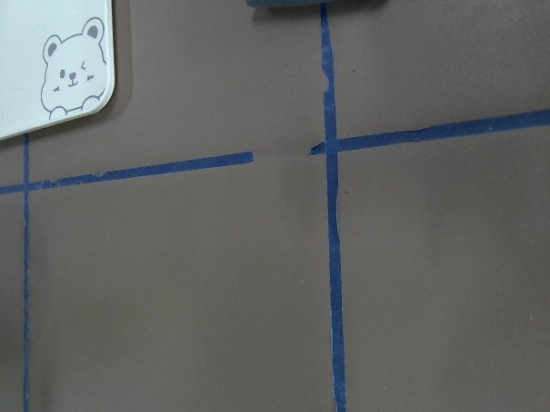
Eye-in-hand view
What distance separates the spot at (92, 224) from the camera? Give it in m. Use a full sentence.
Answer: The camera is separated from the spot at (92, 224) by 0.463 meters.
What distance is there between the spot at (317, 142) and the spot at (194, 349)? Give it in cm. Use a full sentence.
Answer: A string stretched from the spot at (317, 142) to the spot at (194, 349) would measure 22.2 centimeters.
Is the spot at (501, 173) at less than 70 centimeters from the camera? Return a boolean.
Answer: true
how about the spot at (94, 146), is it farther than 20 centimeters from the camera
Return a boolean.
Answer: true
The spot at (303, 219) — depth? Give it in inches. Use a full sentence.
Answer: The spot at (303, 219) has a depth from the camera of 13.6 inches.
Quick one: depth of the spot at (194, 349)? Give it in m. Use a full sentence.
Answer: Relative to the camera, the spot at (194, 349) sits at a depth of 0.392 meters.
